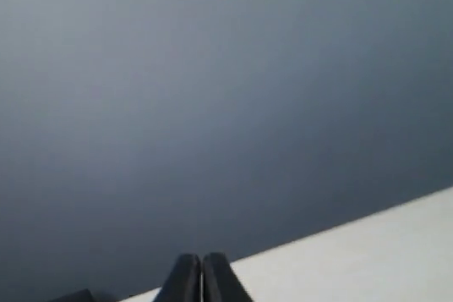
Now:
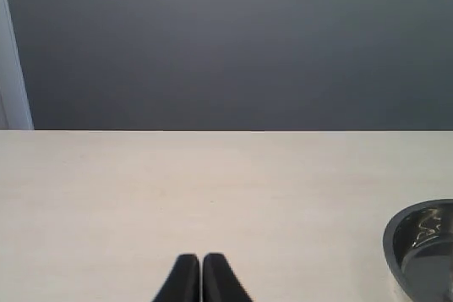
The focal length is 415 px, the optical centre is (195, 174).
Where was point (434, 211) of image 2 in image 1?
out of view
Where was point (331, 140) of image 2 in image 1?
[267, 278]
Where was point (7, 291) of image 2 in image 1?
out of view
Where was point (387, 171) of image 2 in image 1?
out of view
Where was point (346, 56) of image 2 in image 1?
[263, 159]
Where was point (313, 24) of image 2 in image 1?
[220, 141]
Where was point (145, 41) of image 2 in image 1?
[49, 204]
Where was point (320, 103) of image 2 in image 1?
[253, 207]
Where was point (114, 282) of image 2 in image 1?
out of view
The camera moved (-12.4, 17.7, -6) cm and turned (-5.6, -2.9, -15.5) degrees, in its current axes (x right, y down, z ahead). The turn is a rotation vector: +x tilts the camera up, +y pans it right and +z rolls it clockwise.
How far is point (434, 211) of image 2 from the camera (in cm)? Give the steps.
In image 1: out of view, so can't triangulate
Depth by eye ≈ 44.7 cm
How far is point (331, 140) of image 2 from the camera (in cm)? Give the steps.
In image 1: (267, 278)
Lens distortion: small
Without the rotation = (267, 278) rotated by (5.6, 2.9, 15.5) degrees = (262, 255)
Shift in y = 255 - 140 = 115 px
Pixels from centre = 255 - 174 = 81 px
Depth = (focal length × move down - pixels from centre × move ahead) / shift = (415 × 17.7 - 81 × (-6)) / 115 = (7345.5 - (-486)) / 115 = 7831.5 / 115 = 68.1 cm
